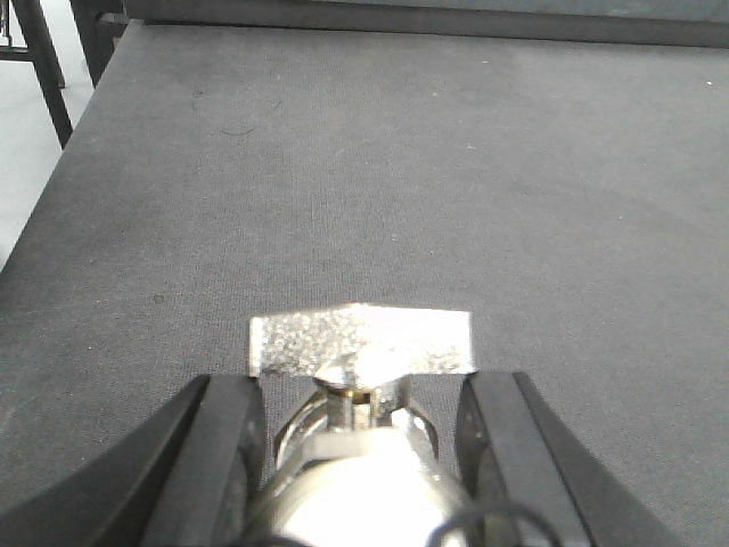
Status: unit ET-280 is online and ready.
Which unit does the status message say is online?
Unit ET-280

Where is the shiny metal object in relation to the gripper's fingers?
The shiny metal object is between the two black gripper fingers.

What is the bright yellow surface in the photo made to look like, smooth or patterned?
The surface is dark grey, not yellow.

What distance separates the point at column 346, row 500 from the camera (millimetres)? No need to be exact. Digits only.
85

How far into the scene is the point at column 75, row 278, counting from the camera (millimetres)? No need to be exact. Digits only.
453

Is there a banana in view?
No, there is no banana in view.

Of the point at column 22, row 237 and the shiny metal valve at pixel column 365, row 479, which one is farther from the camera?
point at column 22, row 237

